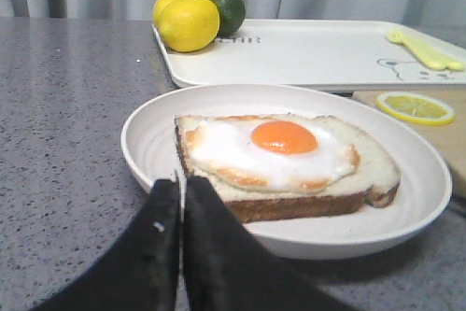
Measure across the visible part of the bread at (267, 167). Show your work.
Physical span ≈ 13.2 cm
Edges: (183, 168), (397, 166)
Span in pixels = √((397 − 183)² + (168 − 166)²) = 214 px
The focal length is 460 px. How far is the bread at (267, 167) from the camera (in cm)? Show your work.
Distance from the camera = focal length × physical span / span in pixels = 460 × 13.2 / 214 = 28.4 cm
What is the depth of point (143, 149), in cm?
30.3
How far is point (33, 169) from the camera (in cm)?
29.4
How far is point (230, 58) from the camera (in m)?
0.529
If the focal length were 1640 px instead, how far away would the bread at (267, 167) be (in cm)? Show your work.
Distance from the camera = focal length × physical span / span in pixels = 1640 × 13.2 / 214 = 101.2 cm
